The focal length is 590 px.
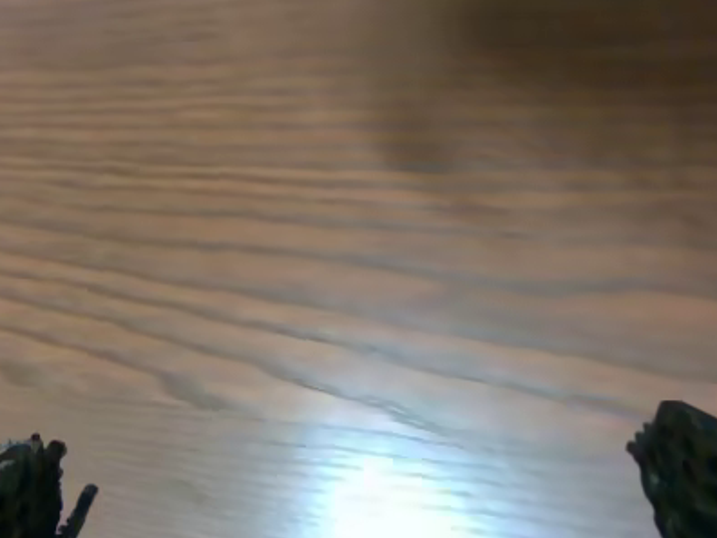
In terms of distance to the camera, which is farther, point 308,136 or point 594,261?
point 308,136

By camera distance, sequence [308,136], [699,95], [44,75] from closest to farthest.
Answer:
1. [699,95]
2. [308,136]
3. [44,75]

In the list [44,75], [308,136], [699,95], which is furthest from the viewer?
[44,75]

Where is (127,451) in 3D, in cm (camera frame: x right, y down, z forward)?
(-9.5, 7.5, 23.7)

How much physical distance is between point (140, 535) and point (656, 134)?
0.241 metres

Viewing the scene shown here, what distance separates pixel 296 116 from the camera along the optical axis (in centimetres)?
20.9

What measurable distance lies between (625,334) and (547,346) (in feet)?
0.077

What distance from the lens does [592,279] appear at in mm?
188

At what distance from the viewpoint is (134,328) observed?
232mm

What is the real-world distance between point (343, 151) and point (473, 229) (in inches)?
2.06

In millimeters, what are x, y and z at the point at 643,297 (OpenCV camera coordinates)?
(88, 9, 185)

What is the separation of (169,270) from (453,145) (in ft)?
0.384

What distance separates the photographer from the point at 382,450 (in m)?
0.209

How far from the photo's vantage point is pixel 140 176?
226 mm

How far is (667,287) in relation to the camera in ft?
0.601

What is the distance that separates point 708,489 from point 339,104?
161mm

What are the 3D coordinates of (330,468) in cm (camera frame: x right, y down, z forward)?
(-1.0, 7.2, 21.5)

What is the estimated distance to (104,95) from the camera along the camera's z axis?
0.228m

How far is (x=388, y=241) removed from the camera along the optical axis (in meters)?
0.204

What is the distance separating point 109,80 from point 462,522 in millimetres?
212

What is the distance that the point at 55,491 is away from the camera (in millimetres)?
95

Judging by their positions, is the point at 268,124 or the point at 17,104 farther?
the point at 17,104

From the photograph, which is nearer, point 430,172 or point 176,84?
point 430,172
